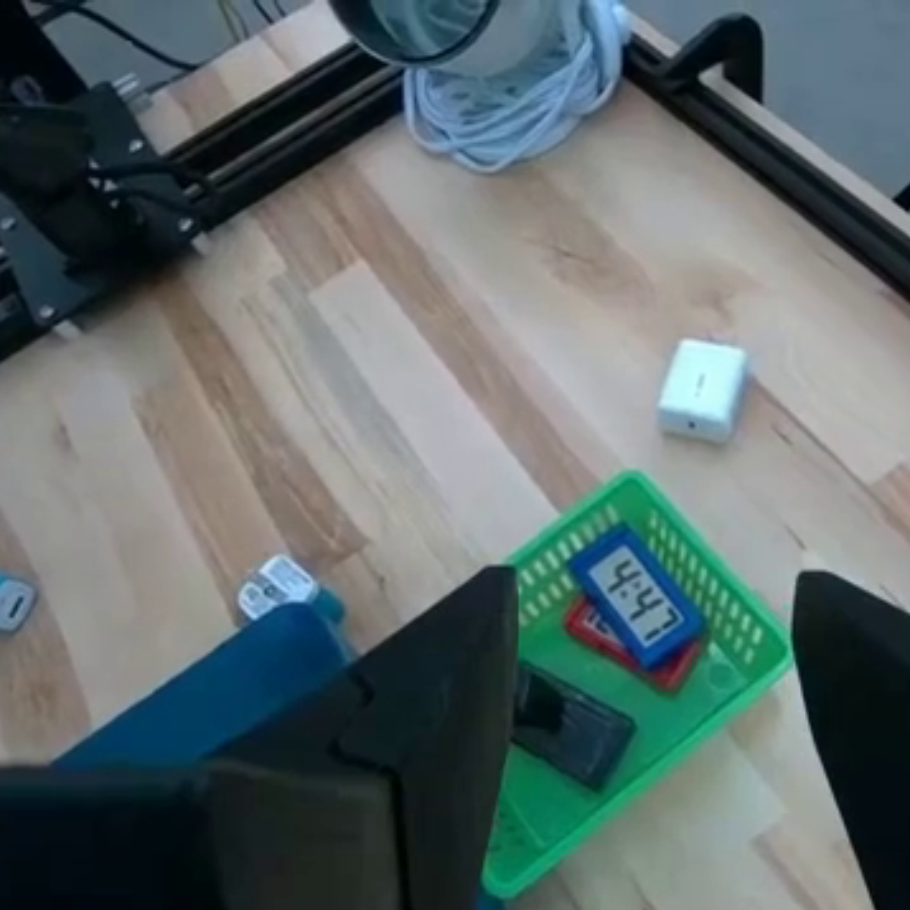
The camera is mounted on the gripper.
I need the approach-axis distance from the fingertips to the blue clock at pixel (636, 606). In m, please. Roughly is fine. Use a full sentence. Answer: The approach-axis offset between the TCP and the blue clock at pixel (636, 606) is 0.23 m.
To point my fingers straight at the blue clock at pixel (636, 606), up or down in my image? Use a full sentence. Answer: Judging by the wrist camera, the tool tip reaches alignment with the blue clock at pixel (636, 606) by moving down.
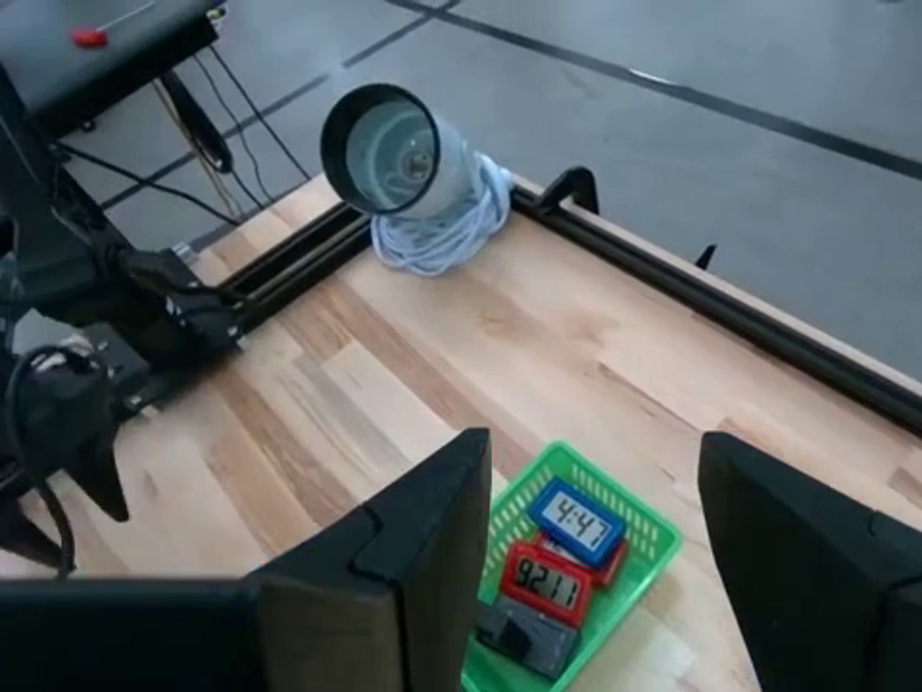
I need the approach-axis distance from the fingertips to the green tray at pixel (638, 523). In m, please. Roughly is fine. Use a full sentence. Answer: The approach-axis offset between the TCP and the green tray at pixel (638, 523) is 0.25 m.
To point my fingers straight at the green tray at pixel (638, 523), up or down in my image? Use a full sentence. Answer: Judging by the wrist camera, the tool tip reaches alignment with the green tray at pixel (638, 523) by moving down.
